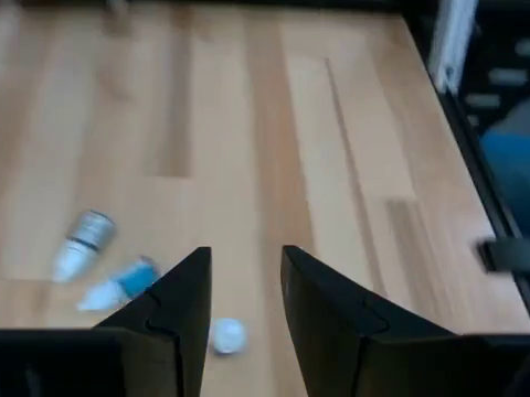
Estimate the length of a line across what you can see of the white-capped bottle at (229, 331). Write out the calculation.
Real span ≈ 1.9 cm
Edges: (229, 318), (229, 354)
Apparent span = 354 - 318 = 36 px
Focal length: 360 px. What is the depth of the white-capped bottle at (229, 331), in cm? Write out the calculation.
Depth = focal length × real span / apparent span = 360 × 1.9 / 36 = 19.0 cm
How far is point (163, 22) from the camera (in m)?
0.354
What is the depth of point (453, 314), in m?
0.234
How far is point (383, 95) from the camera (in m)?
0.326
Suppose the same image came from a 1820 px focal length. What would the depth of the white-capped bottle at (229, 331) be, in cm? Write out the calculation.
Depth = focal length × real span / apparent span = 1820 × 1.9 / 36 = 96.1 cm
